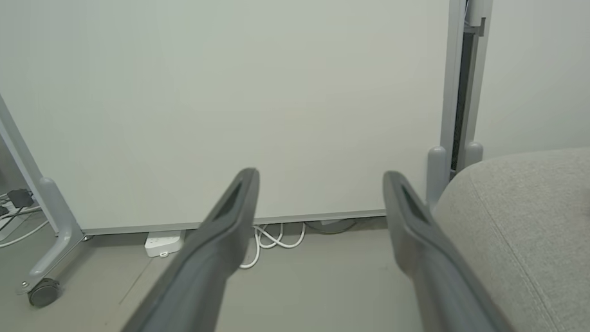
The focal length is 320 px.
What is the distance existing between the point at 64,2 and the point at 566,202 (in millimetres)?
855

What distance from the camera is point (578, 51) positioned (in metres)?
0.55

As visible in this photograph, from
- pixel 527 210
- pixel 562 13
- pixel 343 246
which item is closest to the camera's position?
pixel 527 210

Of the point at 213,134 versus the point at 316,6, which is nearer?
the point at 316,6

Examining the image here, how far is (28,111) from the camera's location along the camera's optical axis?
737mm

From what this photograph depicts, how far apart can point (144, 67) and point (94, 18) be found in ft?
0.40

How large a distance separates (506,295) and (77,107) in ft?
2.75

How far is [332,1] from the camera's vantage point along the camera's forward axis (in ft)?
1.84

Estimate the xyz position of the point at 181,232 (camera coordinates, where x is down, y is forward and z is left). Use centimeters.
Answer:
(18.4, 90.3, 31.1)

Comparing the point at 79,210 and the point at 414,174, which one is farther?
the point at 79,210

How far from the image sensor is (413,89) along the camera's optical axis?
0.62 metres

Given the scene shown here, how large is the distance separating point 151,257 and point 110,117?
383mm

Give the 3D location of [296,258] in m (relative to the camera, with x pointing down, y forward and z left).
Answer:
(0.230, 0.786, -0.005)

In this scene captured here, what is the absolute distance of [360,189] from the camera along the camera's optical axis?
74.8 centimetres

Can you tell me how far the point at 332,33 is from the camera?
58.8 cm

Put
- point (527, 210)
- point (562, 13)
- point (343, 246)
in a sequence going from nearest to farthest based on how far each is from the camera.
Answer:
point (527, 210), point (562, 13), point (343, 246)

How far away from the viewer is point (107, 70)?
67.1cm

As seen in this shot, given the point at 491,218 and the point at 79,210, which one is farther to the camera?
the point at 79,210

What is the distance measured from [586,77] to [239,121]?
0.72 metres

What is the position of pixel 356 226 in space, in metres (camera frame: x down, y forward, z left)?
(0.166, 0.856, -0.167)

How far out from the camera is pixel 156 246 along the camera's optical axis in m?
0.87

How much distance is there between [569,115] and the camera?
2.009ft

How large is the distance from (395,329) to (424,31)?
0.56 m
